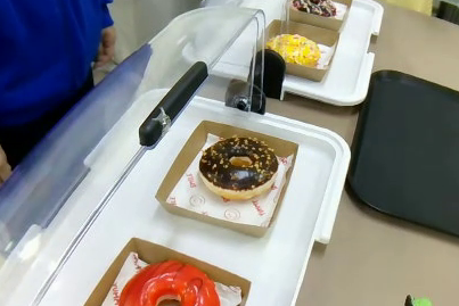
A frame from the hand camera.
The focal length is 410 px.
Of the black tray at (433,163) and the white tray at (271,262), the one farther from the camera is the black tray.
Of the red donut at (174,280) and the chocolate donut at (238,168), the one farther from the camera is the chocolate donut.
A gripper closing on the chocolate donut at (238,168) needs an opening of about 9.3 centimetres.
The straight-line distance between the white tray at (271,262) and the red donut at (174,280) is 11.3 centimetres.
